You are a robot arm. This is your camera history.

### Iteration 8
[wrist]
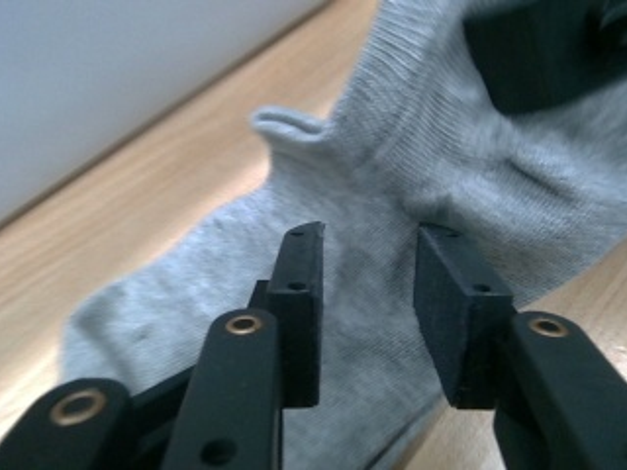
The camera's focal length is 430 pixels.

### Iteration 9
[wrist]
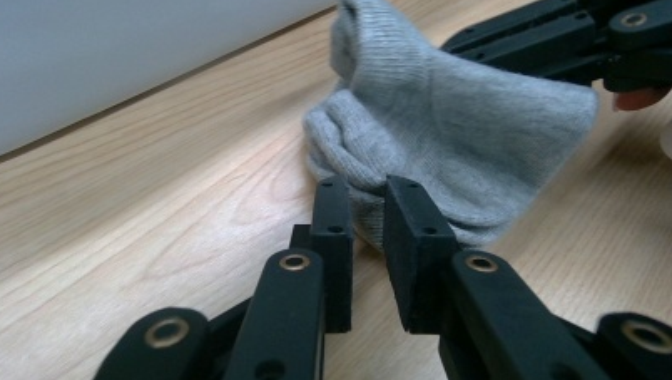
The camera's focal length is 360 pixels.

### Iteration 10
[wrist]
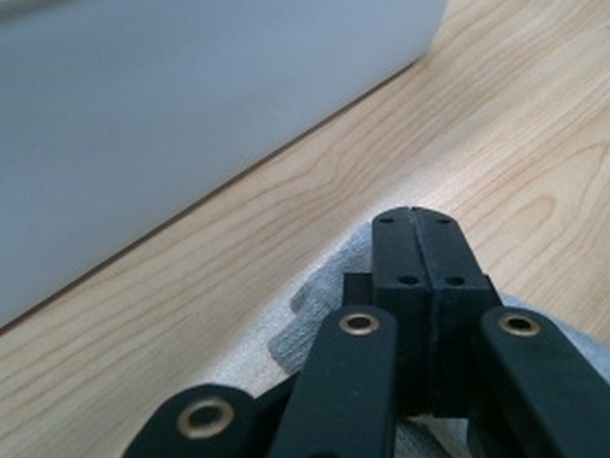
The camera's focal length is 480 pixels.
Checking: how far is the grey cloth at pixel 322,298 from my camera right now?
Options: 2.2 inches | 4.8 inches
4.8 inches
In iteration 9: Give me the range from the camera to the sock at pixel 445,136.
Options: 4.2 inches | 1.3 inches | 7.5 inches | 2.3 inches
4.2 inches
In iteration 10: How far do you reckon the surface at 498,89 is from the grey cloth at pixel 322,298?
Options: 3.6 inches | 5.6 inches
5.6 inches
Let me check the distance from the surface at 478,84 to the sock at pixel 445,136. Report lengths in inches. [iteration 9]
0.7 inches
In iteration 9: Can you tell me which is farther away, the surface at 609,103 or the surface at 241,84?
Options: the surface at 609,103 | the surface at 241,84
the surface at 609,103
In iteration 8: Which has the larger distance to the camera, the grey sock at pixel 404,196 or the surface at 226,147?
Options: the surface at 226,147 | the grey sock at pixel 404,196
the surface at 226,147
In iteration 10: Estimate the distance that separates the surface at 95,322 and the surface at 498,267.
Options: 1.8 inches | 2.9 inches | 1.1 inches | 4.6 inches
4.6 inches
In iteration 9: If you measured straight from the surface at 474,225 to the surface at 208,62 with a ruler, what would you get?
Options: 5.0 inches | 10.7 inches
5.0 inches
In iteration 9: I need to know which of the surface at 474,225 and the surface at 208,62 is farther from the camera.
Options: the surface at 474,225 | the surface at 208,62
the surface at 208,62
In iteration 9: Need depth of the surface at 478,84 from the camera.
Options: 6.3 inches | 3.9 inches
3.9 inches
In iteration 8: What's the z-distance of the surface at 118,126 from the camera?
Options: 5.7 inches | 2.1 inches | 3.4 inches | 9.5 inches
5.7 inches
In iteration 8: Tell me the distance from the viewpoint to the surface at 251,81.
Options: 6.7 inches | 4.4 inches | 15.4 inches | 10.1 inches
6.7 inches
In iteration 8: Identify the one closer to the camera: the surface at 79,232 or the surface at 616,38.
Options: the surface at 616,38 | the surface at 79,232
the surface at 616,38
